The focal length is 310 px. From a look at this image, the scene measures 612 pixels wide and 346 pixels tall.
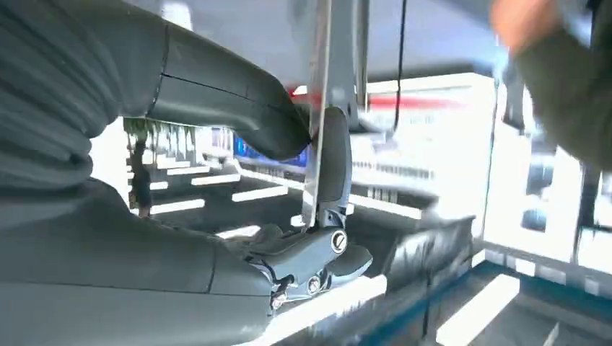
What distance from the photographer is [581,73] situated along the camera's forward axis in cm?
51.4

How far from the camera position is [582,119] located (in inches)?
20.59

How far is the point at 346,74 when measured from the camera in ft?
4.236

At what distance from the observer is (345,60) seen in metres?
1.287

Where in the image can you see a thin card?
(317, 129)

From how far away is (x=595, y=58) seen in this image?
19.92 inches

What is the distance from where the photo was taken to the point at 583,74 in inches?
20.18

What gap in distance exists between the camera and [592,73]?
50.8 cm

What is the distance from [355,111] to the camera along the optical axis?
4.356 feet
